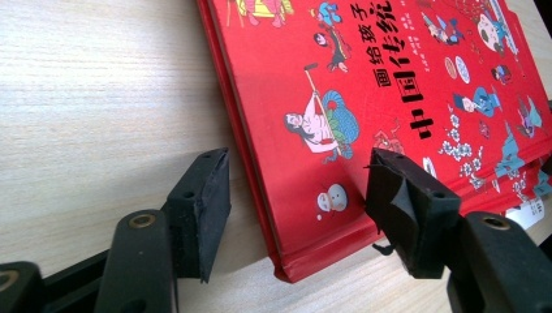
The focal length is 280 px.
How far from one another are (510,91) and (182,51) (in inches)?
10.00

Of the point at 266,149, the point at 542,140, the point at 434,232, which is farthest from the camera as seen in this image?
the point at 542,140

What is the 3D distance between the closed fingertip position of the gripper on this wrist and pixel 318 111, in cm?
2.8

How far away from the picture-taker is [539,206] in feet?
0.762

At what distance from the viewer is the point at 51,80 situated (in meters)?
0.095

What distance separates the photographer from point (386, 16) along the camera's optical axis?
0.174 metres

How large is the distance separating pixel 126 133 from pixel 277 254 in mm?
69

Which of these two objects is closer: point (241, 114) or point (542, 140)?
point (241, 114)

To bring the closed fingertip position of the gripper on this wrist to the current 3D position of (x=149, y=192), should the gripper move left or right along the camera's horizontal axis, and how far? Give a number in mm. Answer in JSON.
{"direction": "left", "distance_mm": 55}

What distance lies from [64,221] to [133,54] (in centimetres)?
6.6

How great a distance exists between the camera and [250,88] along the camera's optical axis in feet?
0.328

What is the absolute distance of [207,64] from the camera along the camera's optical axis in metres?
0.127

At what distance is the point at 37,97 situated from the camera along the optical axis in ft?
0.303

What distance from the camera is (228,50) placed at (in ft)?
0.327

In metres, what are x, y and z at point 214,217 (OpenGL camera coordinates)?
(-0.017, -0.017, -0.079)

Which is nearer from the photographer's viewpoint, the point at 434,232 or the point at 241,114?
the point at 434,232

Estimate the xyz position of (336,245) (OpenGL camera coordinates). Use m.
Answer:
(0.022, -0.031, -0.100)

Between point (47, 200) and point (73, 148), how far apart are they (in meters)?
0.018

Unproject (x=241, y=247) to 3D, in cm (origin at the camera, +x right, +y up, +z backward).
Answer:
(-1.3, -3.6, -11.2)

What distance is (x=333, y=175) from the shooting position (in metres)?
0.109

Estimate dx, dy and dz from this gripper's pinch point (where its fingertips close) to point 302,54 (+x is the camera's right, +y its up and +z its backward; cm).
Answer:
(0.2, 5.2, -0.9)

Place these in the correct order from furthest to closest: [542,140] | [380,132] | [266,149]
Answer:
1. [542,140]
2. [380,132]
3. [266,149]

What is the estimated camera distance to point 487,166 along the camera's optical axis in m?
0.184

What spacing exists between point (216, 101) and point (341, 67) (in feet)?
0.206

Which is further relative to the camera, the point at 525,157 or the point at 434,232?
the point at 525,157

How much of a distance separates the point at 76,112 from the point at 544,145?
31.3 centimetres

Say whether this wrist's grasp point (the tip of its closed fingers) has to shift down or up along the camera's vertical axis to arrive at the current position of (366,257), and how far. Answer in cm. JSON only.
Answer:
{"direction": "down", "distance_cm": 4.3}
